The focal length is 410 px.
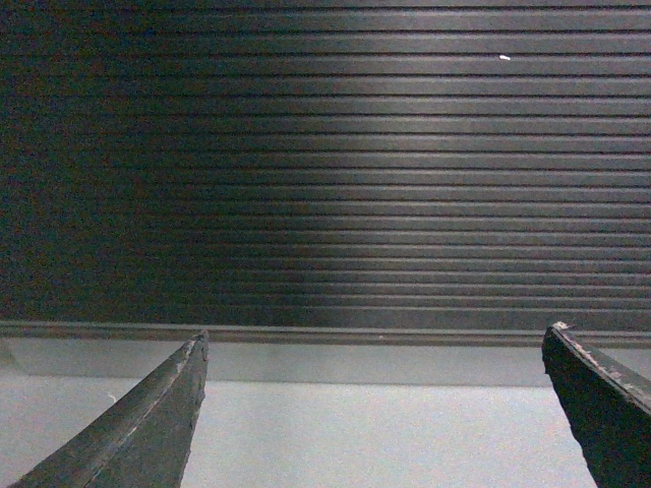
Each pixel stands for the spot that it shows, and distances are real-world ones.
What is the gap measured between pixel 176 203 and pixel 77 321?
285mm

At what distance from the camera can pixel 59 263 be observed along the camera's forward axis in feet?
1.95

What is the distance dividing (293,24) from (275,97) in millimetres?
78

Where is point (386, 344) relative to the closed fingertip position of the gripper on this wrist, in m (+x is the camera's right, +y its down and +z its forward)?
(0.077, 0.129, 0.572)

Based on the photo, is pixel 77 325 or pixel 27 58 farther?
pixel 77 325

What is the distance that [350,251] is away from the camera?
0.57 meters

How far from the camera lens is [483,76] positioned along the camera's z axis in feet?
1.51

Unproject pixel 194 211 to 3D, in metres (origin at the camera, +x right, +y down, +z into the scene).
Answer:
(-0.187, -0.054, 0.549)

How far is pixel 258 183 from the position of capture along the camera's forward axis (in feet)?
1.73

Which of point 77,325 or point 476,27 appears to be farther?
point 77,325

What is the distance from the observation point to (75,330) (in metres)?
0.67

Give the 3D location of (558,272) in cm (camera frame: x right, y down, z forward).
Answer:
(32.2, 3.0, 58.3)

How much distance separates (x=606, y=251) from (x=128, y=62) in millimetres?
655

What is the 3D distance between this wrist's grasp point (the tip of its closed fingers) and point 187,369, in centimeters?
4.3

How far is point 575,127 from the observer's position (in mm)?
483

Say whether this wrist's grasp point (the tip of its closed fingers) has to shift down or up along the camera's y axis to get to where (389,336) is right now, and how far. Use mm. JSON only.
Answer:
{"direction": "down", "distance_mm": 113}

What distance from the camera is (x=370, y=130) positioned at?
489 millimetres

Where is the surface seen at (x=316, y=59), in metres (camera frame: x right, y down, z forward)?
(-0.019, -0.216, 0.456)

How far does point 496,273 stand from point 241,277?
1.212ft

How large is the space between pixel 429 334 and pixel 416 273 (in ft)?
0.41

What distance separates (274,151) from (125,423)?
0.47m

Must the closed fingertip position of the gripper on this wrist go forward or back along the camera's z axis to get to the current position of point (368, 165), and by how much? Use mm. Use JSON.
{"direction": "forward", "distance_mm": 411}

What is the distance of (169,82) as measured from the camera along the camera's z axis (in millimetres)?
472

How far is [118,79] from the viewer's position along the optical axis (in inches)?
18.52
